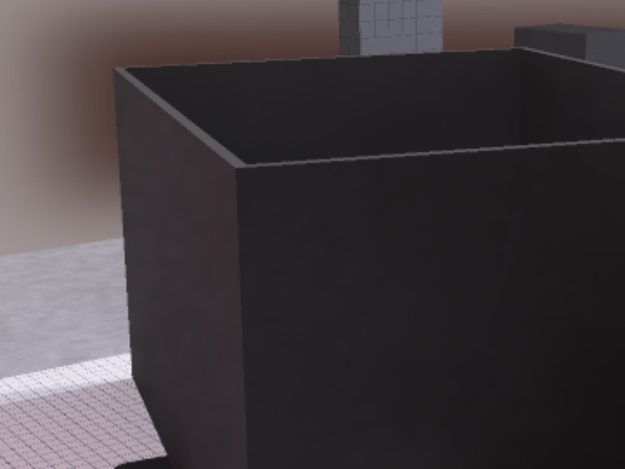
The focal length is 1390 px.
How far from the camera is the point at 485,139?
1.02m

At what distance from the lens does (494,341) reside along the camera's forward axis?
61.8 centimetres

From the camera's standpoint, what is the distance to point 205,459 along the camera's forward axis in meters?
0.71

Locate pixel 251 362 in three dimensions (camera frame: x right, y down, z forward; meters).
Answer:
(-0.026, 0.054, 0.590)

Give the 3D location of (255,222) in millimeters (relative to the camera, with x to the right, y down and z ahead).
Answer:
(-24, -5, 578)

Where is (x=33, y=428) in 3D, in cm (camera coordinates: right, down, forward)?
(-18.0, 12.6, 90.5)

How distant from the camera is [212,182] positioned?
62.4 centimetres

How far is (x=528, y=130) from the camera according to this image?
1.01m

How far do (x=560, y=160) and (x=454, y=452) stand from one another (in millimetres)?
139

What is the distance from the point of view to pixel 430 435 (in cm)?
62.0

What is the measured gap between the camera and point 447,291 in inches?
23.89

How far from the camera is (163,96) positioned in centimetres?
95.4

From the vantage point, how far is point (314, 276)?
1.934 ft
